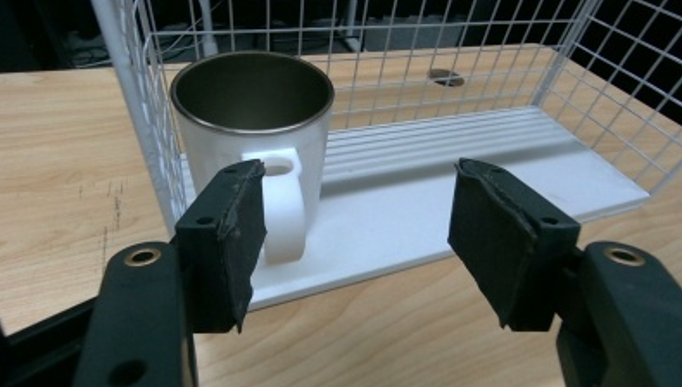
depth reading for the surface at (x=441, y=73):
50.2 cm
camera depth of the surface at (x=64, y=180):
29.0 cm
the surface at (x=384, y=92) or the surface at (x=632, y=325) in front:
the surface at (x=632, y=325)
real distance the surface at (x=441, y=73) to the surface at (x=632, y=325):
48.9 cm
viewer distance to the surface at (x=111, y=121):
34.8 cm
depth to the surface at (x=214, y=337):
21.8 cm
